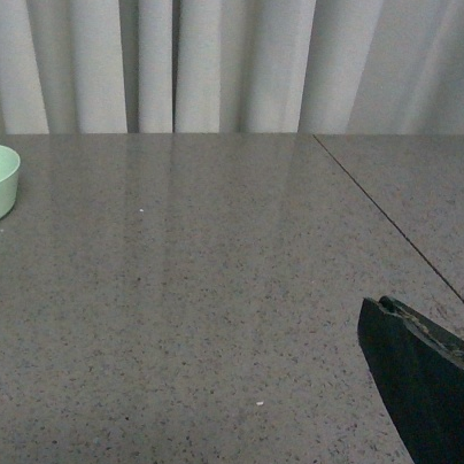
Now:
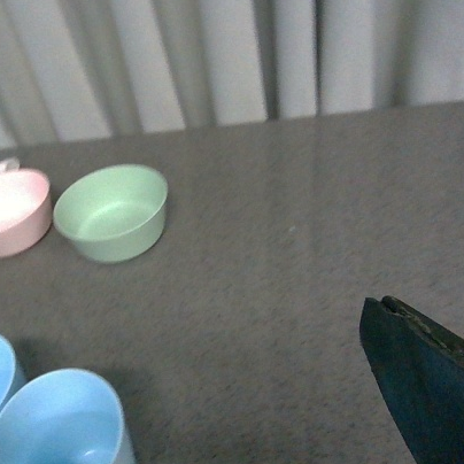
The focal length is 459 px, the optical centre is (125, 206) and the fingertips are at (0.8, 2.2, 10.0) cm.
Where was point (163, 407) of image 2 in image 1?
out of view
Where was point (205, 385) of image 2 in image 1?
[37, 337]
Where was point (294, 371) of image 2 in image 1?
[131, 321]
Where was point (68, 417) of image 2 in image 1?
out of view
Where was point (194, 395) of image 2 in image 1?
[24, 346]
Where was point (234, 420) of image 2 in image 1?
[66, 367]
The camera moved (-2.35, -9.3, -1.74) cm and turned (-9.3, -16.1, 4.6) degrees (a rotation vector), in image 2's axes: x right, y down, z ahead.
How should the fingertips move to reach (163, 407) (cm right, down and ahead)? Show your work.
In image 1: out of view, so can't triangulate
Estimated depth ≈ 32.4 cm
Right of the camera = (x − centre x) × depth / focal length = (163 − 125) × 32.4 / 459 = 2.7 cm
Down from the camera = (y − centre y) × depth / focal length = (407 − 206) × 32.4 / 459 = 14.2 cm
Offset = (right, down, depth) − fingertips = (2.7, 14.2, 32.4) − (0.8, 2.2, 10.0) = (1.9, 12.0, 22.4) cm
Between the fingers? no
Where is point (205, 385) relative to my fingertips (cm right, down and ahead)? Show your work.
In image 1: (37, 337)
Lens distortion: small
Without the rotation = (37, 337) rotated by (9.3, 16.1, -4.6) degrees = (175, 259)
Disparity in y = 259 − 385 = -126 px
Pixels from centre = 259 − 206 = 53 px
Depth = (focal length × move down − pixels from centre × move ahead) / disparity = (459 × (-9.3) − 53 × (-1.74)) / (-126) = (-4268.7 − (-92.22)) / (-126) = -4176.48 / (-126) = 33.1 cm
Right of the camera = (x − centre x) × depth / focal length = (205 − 125) × 33.1 / 459 = 5.8 cm
Down from the camera = (y − centre y) × depth / focal length = (385 − 206) × 33.1 / 459 = 12.9 cm
Offset = (right, down, depth) − fingertips = (5.8, 12.9, 33.1) − (0.8, 2.2, 10.0) = (5.0, 10.7, 23.1) cm
Between the fingers? no
